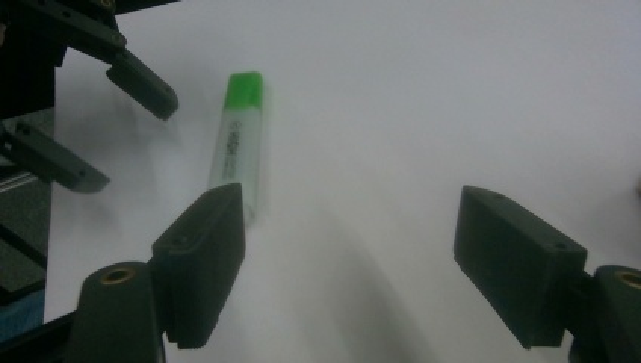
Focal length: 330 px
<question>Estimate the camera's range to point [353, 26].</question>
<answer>278 millimetres.</answer>
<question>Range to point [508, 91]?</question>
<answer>216 millimetres from the camera.</answer>
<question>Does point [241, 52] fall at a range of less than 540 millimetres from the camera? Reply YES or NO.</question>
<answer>YES.</answer>
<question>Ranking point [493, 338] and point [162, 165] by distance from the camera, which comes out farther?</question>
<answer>That's point [162, 165].</answer>
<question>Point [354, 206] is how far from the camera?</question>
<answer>172 millimetres.</answer>
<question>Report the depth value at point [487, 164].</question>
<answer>The depth is 182 millimetres.</answer>
